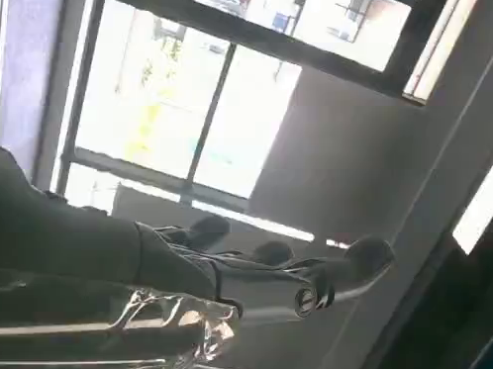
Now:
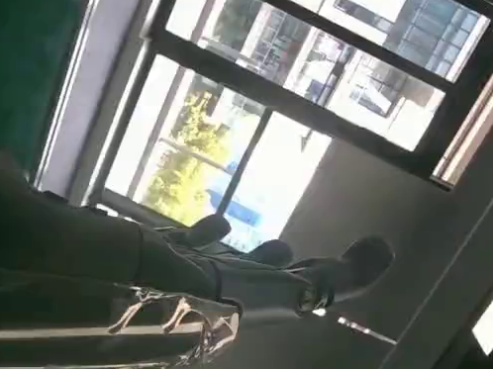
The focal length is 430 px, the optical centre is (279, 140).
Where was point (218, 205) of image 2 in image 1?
[193, 150]
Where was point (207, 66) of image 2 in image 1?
[164, 7]
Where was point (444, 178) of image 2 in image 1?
[416, 94]
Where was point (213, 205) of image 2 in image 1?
[188, 151]
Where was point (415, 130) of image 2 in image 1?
[383, 51]
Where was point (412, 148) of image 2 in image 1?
[382, 69]
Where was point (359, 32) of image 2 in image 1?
out of view
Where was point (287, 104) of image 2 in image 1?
[252, 39]
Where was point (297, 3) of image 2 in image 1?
out of view
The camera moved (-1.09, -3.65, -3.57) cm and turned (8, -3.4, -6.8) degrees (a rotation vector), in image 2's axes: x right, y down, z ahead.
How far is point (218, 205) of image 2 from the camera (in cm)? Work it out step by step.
Same point in image 1: (193, 150)
Lens distortion: small
Corrected for the turn = (193, 150) rotated by (-8, 3.4, 6.8) degrees = (214, 201)
Parallax in x = 214 − 218 = -4 px, too small to triangulate
Depth by eye ≈ 340.1 cm
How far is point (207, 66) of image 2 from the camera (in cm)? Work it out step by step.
Same point in image 1: (164, 7)
Lens distortion: small
Corrected for the turn = (164, 7) rotated by (-8, 3.4, 6.8) degrees = (207, 61)
Parallax in y = 61 − 66 = -5 px, too small to triangulate
Depth by eye ≈ 309.8 cm
